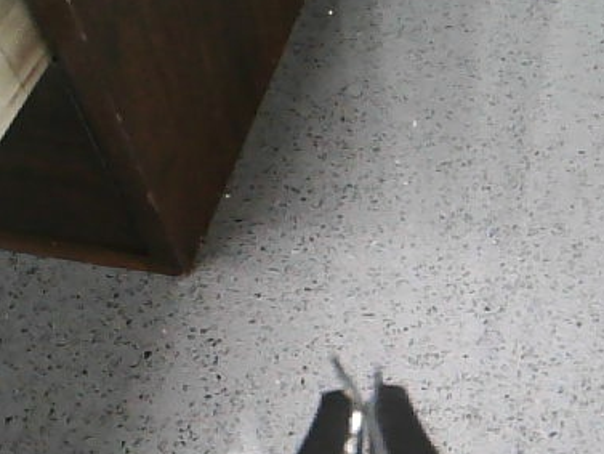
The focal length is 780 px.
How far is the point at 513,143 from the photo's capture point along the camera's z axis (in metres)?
0.358

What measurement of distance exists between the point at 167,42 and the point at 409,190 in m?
0.126

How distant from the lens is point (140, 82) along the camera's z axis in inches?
10.49

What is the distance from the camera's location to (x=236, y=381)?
0.302m

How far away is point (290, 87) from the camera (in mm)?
398

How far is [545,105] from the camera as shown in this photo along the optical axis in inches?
14.56

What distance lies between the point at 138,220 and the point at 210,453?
9.1 cm

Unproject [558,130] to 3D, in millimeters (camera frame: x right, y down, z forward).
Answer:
(120, -45, 359)

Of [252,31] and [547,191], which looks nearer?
[547,191]

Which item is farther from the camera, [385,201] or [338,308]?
[385,201]

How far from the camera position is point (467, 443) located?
0.904ft

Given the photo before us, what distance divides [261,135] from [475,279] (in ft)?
0.420

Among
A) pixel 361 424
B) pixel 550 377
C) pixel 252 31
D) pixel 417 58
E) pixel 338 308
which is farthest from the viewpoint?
pixel 417 58

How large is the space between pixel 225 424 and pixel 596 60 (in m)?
0.253

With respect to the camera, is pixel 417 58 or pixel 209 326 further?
pixel 417 58

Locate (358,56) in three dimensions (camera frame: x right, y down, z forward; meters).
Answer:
(0.029, -0.088, 0.407)

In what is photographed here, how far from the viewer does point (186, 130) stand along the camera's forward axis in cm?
30.9

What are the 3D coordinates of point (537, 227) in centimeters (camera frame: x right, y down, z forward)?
(10.0, 0.0, 32.8)

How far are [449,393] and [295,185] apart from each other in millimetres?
122

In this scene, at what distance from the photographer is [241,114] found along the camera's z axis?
0.367 metres

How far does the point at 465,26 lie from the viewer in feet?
1.352

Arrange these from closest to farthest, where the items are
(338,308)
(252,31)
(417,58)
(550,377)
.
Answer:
(550,377)
(338,308)
(252,31)
(417,58)

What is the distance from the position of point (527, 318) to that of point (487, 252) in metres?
0.035
